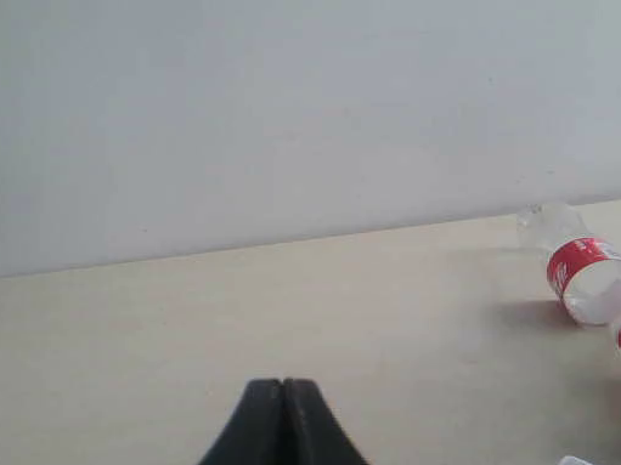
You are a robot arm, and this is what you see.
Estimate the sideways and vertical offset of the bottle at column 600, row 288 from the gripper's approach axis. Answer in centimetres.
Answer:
25.1 cm right, 11.3 cm down
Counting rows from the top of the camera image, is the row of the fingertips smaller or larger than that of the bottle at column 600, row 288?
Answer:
larger
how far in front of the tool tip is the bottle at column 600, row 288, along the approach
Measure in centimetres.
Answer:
approx. 33.9 cm
